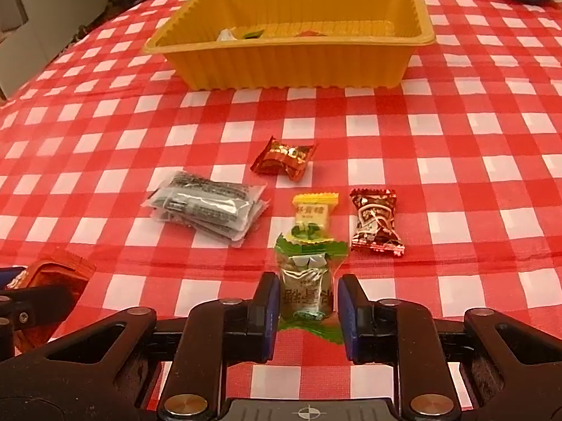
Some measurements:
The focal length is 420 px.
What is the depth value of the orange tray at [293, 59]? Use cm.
Roughly 37.1 cm.
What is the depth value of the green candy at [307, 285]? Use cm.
Roughly 13.9 cm.
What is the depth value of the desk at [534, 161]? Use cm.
Roughly 31.1 cm.
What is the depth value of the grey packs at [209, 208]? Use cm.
Roughly 28.3 cm.
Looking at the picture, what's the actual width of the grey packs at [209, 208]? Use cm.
Roughly 3.7 cm.
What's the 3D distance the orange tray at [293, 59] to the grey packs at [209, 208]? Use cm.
Roughly 16.7 cm.
